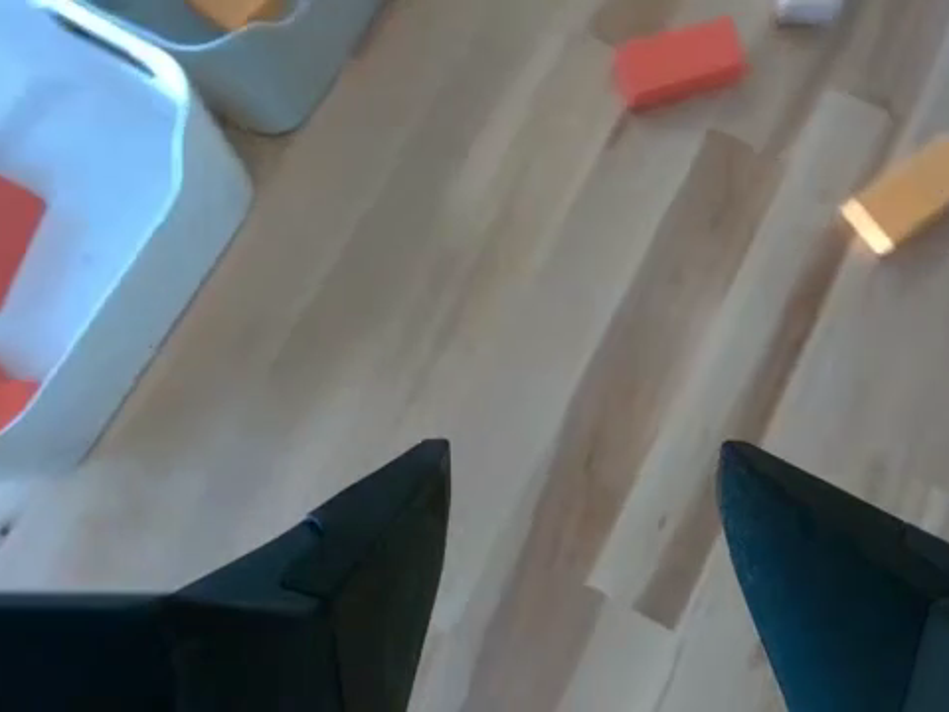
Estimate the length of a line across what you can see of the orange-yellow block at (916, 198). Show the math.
Real size ≈ 3.1 cm
Opposite edges: (894, 167), (932, 220)
Size in the image = √((932 − 894)² + (220 − 167)²) = 65 px
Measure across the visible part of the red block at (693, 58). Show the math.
Real size ≈ 6.3 cm
Opposite edges: (618, 79), (742, 46)
Size in the image = √((742 − 618)² + (79 − 46)²) = 128 px
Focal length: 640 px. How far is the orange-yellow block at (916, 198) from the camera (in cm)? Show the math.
Distance = focal length × real size ÷ size in the image = 640 × 3.1 ÷ 65 = 30.5 cm
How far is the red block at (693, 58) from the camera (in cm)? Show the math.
Distance = focal length × real size ÷ size in the image = 640 × 6.3 ÷ 128 = 31.5 cm
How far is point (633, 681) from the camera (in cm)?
27.6
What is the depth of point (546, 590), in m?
0.283
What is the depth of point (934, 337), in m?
0.301
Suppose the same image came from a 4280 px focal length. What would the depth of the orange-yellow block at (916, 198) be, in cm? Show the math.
Distance = focal length × real size ÷ size in the image = 4280 × 3.1 ÷ 65 = 204.1 cm
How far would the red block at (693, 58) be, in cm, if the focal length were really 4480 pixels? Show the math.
Distance = focal length × real size ÷ size in the image = 4480 × 6.3 ÷ 128 = 220.5 cm
